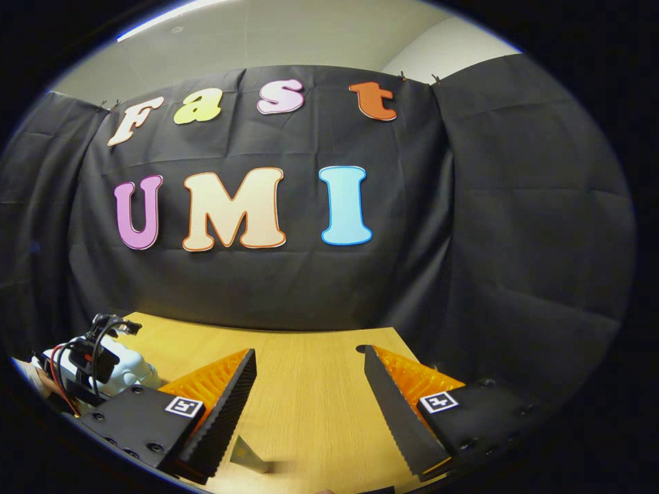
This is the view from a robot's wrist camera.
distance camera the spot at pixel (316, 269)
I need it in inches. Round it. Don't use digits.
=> Twenty-eight inches
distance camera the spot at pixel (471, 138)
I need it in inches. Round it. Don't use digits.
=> Twenty-eight inches
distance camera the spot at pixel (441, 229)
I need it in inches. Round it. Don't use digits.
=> Thirty-three inches
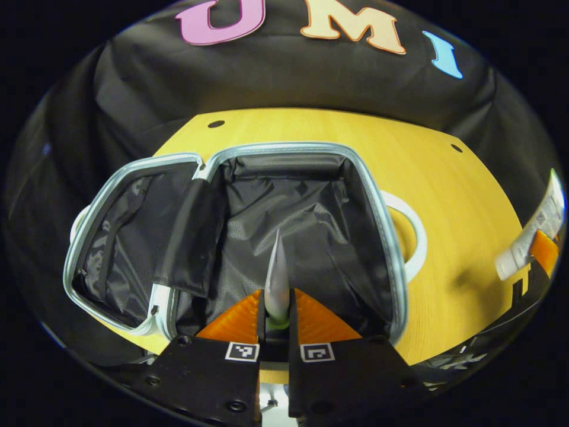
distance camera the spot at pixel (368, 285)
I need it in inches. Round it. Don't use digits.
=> Eight inches
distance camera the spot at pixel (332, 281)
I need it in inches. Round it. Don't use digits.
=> Eight inches
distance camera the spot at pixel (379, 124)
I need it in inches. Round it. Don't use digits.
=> Twenty inches
